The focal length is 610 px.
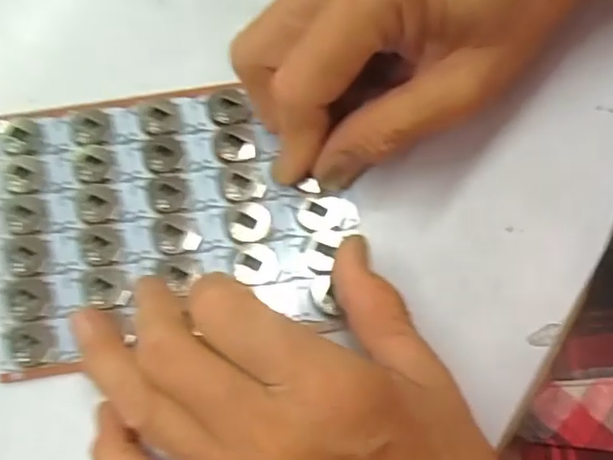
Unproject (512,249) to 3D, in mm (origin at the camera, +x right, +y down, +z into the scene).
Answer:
(85, 8, 256)

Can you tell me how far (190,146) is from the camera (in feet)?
0.862

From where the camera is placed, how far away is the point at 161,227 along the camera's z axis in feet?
0.807

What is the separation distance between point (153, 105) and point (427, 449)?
7.11 inches

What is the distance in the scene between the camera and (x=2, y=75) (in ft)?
0.901

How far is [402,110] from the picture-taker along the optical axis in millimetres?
227

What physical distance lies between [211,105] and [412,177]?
0.092 meters

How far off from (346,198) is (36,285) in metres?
0.131

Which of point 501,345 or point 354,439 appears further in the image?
point 501,345

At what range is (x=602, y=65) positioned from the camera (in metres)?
0.287

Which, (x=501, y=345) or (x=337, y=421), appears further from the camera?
(x=501, y=345)

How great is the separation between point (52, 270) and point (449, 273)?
0.533 feet

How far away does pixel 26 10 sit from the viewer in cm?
28.6

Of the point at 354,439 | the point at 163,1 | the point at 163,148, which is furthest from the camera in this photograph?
the point at 163,1

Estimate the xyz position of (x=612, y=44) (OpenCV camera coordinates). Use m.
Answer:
(0.139, -0.084, 0.291)

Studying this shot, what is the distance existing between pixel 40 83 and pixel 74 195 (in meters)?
0.060

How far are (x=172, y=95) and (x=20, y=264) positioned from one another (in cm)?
9.8

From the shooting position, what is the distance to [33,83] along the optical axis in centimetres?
27.4

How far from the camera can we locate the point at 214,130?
266 mm

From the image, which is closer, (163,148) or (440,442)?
(440,442)

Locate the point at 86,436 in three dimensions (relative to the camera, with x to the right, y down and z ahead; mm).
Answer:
(-83, 78, 221)

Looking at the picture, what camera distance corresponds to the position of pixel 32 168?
25.3 cm

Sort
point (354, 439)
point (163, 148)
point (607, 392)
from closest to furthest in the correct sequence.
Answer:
point (354, 439)
point (607, 392)
point (163, 148)
